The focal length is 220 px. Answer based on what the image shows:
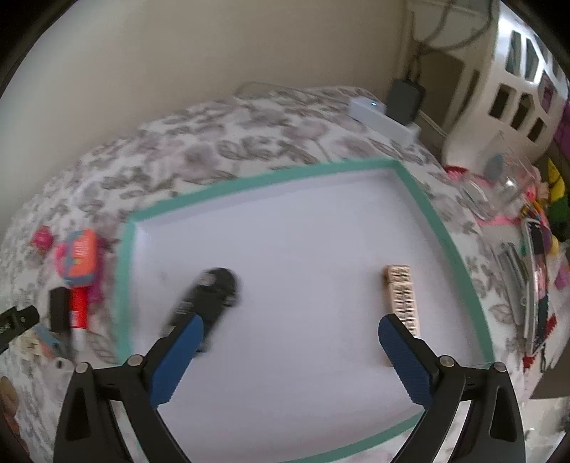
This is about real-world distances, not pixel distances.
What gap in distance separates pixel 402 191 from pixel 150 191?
304 mm

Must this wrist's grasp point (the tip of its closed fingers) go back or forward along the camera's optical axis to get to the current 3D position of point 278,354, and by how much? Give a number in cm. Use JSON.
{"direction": "forward", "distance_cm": 2.0}

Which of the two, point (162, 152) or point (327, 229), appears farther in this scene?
point (162, 152)

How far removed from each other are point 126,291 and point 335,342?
0.595ft

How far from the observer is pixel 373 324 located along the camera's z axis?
0.158m

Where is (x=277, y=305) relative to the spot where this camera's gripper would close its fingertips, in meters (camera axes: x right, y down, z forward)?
(-0.010, 0.006, 0.038)

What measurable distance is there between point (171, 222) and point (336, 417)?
0.763 feet

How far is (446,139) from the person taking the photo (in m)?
0.241

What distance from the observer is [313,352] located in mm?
149

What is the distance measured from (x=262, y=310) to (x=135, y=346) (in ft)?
0.383

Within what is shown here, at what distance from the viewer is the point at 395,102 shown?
22.9 cm

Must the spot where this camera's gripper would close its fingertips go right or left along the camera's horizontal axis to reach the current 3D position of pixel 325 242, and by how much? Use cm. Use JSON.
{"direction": "right", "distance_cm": 3.1}

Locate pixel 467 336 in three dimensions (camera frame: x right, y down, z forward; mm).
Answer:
(167, 80, 142)

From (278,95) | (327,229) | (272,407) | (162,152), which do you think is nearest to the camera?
(272,407)

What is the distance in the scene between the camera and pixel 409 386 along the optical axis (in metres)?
0.068

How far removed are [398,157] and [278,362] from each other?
28.5 cm

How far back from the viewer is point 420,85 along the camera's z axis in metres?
0.195

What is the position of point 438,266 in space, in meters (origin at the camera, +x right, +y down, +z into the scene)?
(0.146, 0.015, 0.178)

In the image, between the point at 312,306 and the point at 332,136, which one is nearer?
the point at 312,306

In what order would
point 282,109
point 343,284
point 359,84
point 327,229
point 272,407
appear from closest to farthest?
point 272,407 < point 343,284 < point 327,229 < point 282,109 < point 359,84

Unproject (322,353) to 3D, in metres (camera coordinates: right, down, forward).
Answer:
(0.025, 0.076, 0.149)

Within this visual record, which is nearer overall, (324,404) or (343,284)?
(324,404)

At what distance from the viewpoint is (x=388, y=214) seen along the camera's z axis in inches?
8.11

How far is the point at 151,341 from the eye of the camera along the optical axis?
0.496 feet

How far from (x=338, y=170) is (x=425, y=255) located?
0.121 metres

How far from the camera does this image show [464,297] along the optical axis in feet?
0.487

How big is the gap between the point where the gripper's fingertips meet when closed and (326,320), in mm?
45
